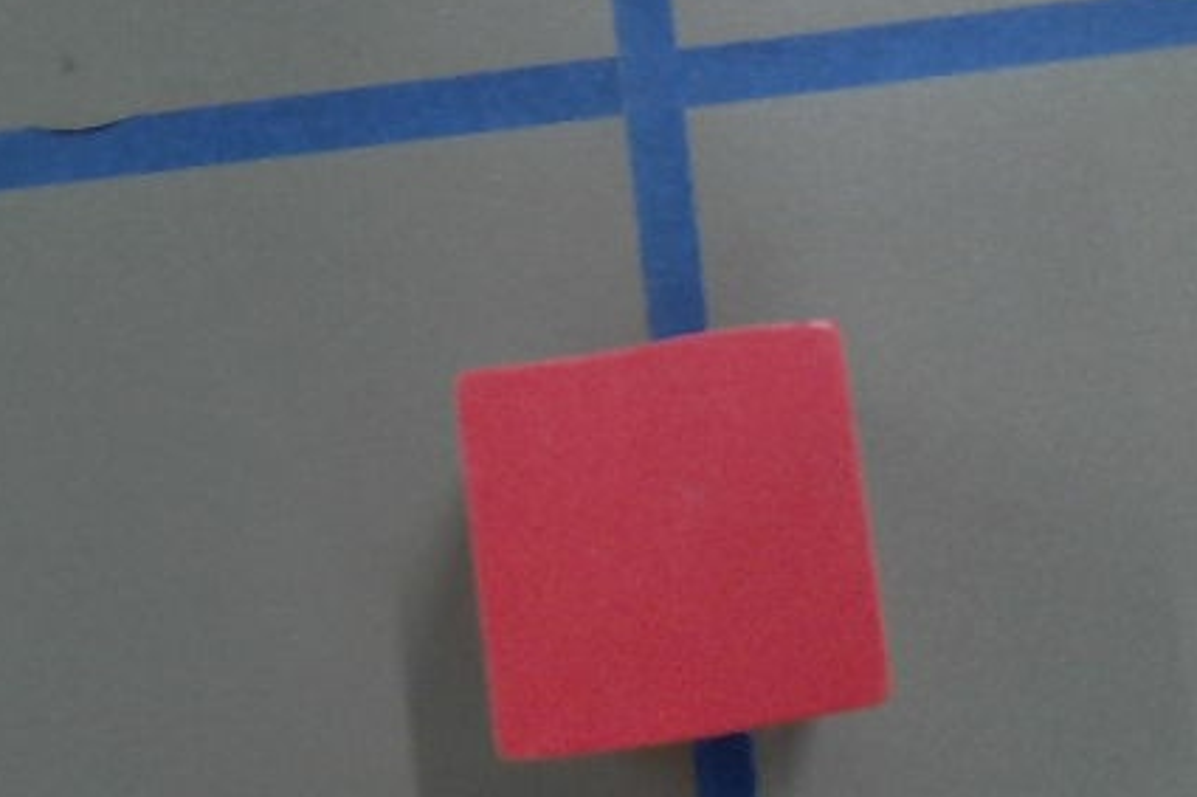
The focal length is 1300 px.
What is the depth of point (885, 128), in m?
0.217
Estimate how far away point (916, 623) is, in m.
0.214
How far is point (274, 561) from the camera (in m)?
0.217
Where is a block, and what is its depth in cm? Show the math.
Location: (666, 488)
Opposite edges: (476, 567), (867, 512)
Apparent span = √((867 − 476)² + (567 − 512)²) = 395 px
Physical span ≈ 5.0 cm
Distance from the camera = focal length × physical span / apparent span = 1300 × 5.0 / 395 = 16.5 cm
